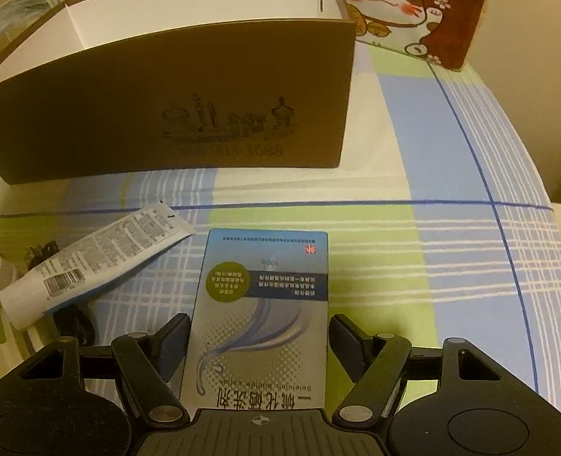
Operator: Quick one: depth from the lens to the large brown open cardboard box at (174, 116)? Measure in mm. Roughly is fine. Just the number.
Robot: 198
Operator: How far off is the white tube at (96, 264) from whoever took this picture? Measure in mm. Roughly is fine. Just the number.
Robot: 178
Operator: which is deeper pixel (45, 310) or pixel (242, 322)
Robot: pixel (45, 310)
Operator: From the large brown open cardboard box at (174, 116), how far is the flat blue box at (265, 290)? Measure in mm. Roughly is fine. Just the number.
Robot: 135
